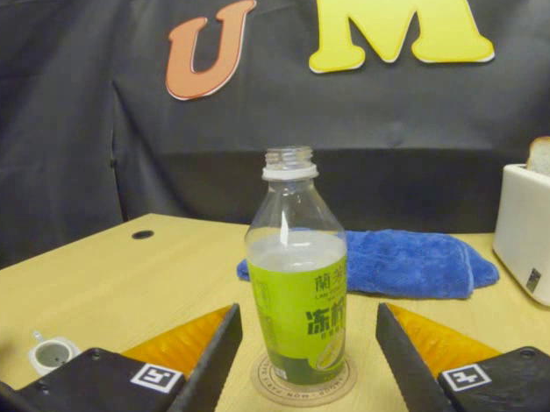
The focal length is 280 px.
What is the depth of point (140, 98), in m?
0.843
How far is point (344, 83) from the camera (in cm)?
52.3
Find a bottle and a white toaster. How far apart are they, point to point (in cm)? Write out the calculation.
Bottle: at (296, 234), depth ~ 14.2 cm
White toaster: at (541, 238), depth ~ 24.1 cm
Difference in the image plane ~ 27.7 cm
Depth difference = 24.1 - 14.2 = 9.9 cm
Straight-line distance = sqrt(difference in the image plane**2 + depth difference**2) = sqrt(27.7**2 + 9.9**2) = 29.4 cm
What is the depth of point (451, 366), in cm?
7.3
